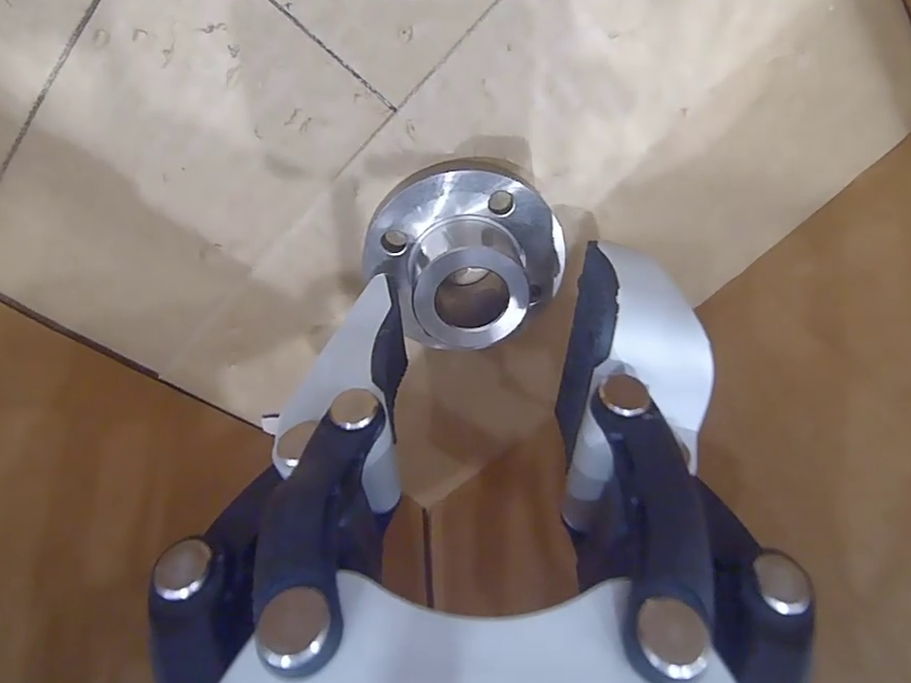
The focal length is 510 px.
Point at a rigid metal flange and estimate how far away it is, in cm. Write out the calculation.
Position in the image: (469, 243)
Endpoints: (411, 176), (518, 327)
Apparent size = √((518 − 411)² + (327 − 176)²) = 185 px
Physical size ≈ 4.7 cm
Distance = focal length × physical size / apparent size = 510 × 4.7 / 185 = 13.0 cm
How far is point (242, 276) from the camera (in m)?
0.141
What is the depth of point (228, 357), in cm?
15.5
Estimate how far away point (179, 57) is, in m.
0.110
